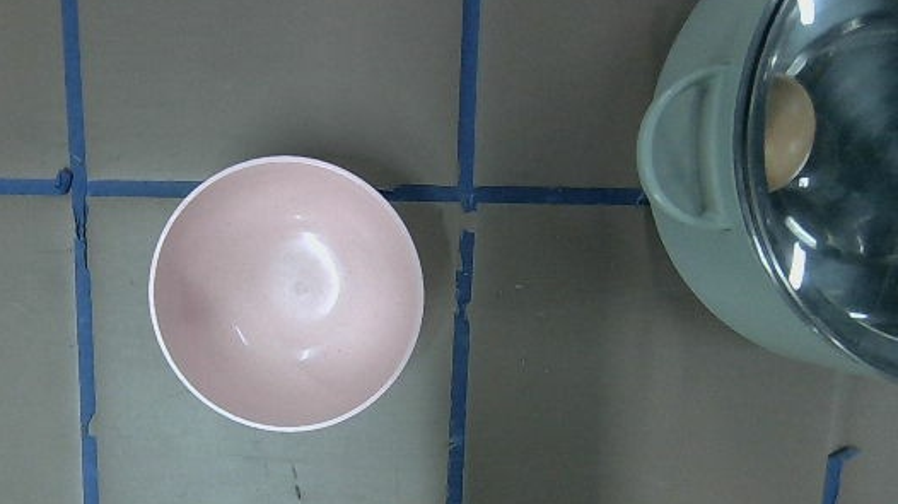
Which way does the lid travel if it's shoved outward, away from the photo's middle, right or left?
Right
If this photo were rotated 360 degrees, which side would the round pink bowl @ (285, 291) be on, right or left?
Left
